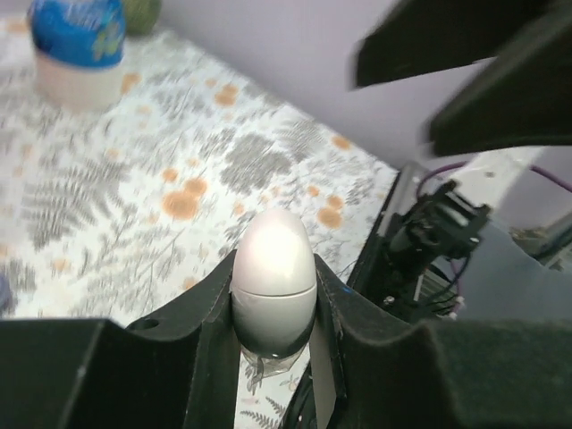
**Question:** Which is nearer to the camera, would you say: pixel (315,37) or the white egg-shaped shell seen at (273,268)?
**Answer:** The white egg-shaped shell seen at (273,268) is closer to the camera.

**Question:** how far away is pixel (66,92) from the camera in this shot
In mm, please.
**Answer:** About 480 millimetres from the camera.

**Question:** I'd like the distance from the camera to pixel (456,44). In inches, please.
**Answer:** 6 inches from the camera.

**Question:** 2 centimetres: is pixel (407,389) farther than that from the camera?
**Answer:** Yes

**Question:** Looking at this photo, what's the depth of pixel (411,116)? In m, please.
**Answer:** Looks like 0.67 metres.

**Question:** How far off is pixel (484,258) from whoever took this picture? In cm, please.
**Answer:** Close to 61 centimetres.

